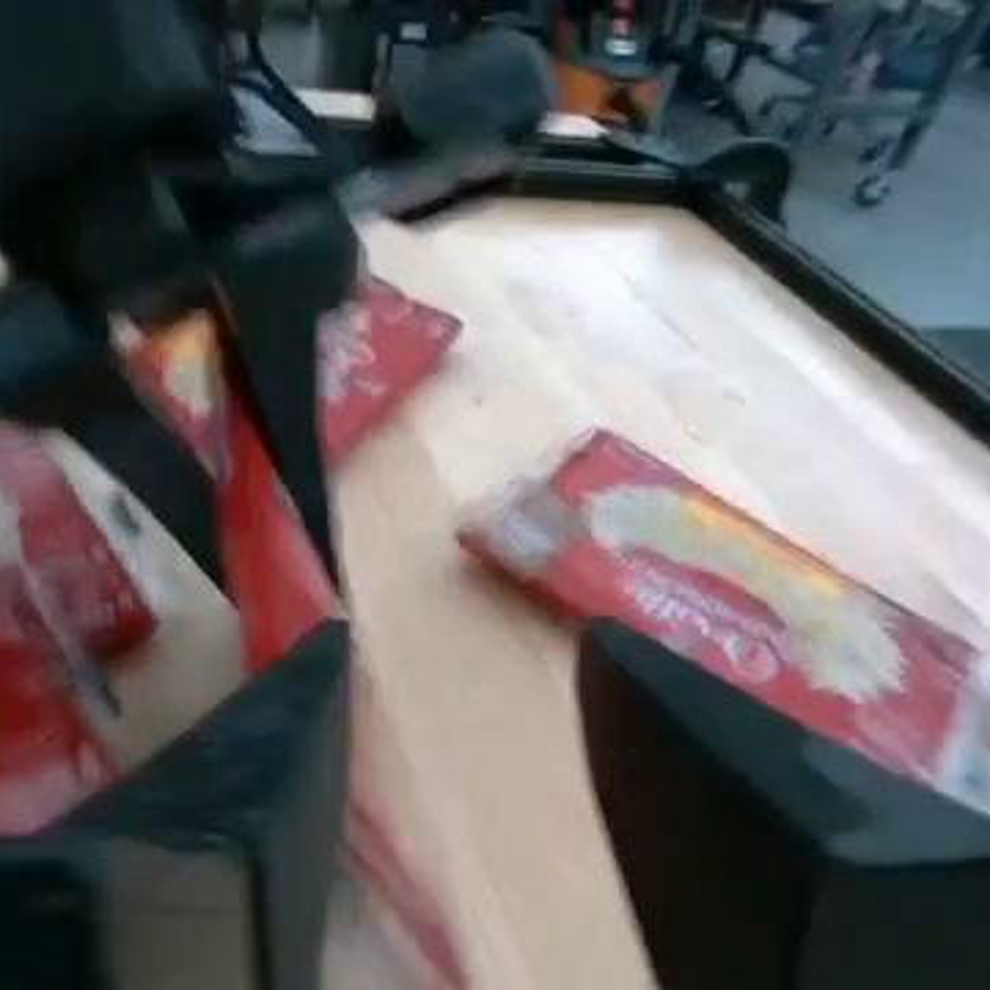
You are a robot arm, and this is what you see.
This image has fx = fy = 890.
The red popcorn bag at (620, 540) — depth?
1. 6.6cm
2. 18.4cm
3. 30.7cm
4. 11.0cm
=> 3
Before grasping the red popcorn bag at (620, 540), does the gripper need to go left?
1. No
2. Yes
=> 1
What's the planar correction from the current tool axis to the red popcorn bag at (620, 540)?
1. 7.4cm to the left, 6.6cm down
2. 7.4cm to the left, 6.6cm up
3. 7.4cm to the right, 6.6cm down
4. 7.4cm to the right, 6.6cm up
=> 3
